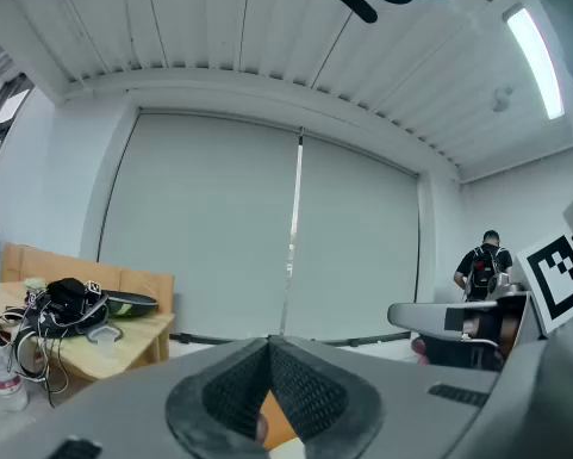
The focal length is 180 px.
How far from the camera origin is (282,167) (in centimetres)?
174.2

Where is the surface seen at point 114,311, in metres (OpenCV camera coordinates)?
(-0.874, 0.400, 0.619)

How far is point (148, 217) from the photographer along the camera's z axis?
51.79 inches

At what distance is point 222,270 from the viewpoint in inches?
55.41

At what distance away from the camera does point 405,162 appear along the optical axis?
2.284 metres

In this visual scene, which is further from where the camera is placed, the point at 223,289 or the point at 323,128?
the point at 323,128

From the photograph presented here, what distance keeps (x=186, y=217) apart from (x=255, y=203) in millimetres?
620

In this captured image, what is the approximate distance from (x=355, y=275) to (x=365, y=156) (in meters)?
1.440

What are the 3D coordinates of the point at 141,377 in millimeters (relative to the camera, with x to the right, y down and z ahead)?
(-58, 59, 44)

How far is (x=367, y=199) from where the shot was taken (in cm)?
198.7

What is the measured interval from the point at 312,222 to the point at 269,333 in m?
1.095

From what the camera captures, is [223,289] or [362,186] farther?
[362,186]

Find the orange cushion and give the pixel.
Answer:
(276, 419)

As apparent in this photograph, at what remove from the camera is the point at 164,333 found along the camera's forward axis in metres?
0.956

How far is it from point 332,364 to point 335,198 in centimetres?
188.7

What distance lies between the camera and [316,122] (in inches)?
72.68

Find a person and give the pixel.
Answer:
(486, 268)

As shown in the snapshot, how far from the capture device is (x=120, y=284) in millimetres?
945

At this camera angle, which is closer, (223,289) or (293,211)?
(223,289)
